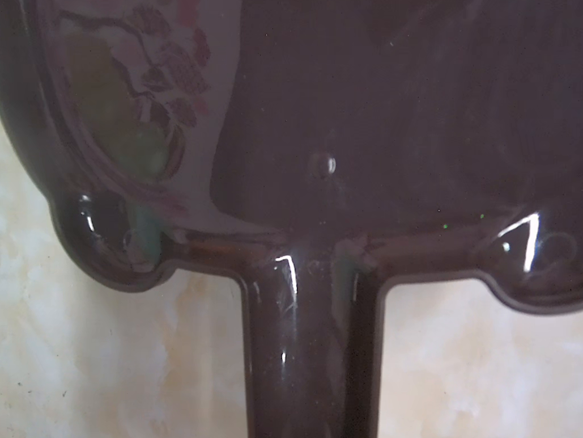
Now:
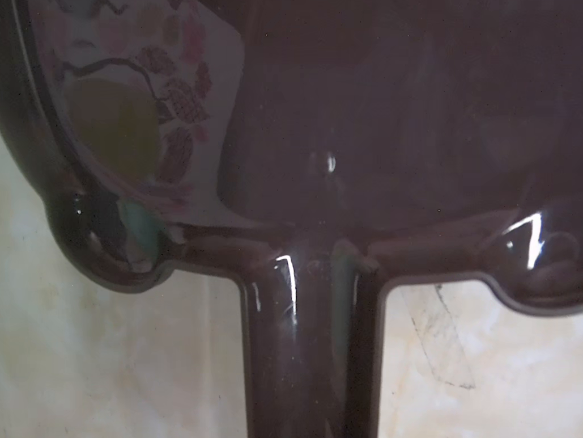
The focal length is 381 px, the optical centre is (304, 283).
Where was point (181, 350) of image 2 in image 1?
[73, 280]
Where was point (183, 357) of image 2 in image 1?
[76, 287]
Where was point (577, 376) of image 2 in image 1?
[439, 298]
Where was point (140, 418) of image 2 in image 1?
[35, 358]
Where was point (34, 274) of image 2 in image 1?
out of view
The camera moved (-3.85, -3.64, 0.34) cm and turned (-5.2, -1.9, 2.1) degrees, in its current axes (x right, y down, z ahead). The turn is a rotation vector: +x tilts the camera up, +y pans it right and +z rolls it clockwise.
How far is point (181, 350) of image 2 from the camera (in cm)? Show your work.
In image 1: (73, 280)
Lens distortion: small
With the camera's turn undone = (73, 280) rotated by (5.2, 1.9, -2.1) degrees = (89, 254)
Disparity in y = 254 - 350 = -96 px
Pixels from centre = 254 - 283 = -29 px
Depth = (focal length * move down - pixels from centre * move ahead) / disparity = (381 * (-3.64) - (-29) * 0.34) / (-96) = (-1386.84 - (-9.86)) / (-96) = -1376.98 / (-96) = 14.3 cm
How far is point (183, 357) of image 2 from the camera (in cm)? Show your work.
In image 1: (76, 287)
Lens distortion: small
With the camera's turn undone = (76, 287) rotated by (5.2, 1.9, -2.1) degrees = (92, 261)
Disparity in y = 261 - 357 = -96 px
Pixels from centre = 261 - 283 = -22 px
Depth = (focal length * move down - pixels from centre * move ahead) / disparity = (381 * (-3.64) - (-22) * 0.34) / (-96) = (-1386.84 - (-7.48)) / (-96) = -1379.36 / (-96) = 14.4 cm
